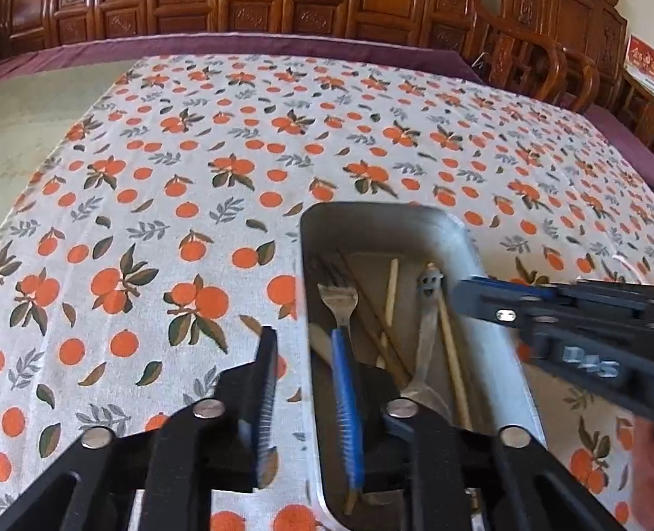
The real-world distance between the spot at (433, 274) and the spot at (273, 109) is approximately 0.306 meters.
The camera sees the spot at (89, 448) at a depth of 0.059 meters.
The spot at (273, 109) has a depth from the camera of 0.451 meters.
The spot at (40, 130) lies at roughly 0.379 meters from the camera.
The distance between the lens and the spot at (400, 361) is 0.243 meters.
In camera coordinates, the spot at (377, 344) has a depth of 0.249 meters.
Relative to the camera, the spot at (441, 289) sits at a depth of 0.286 meters.
Looking through the camera, the spot at (433, 274) is about 0.293 meters away.
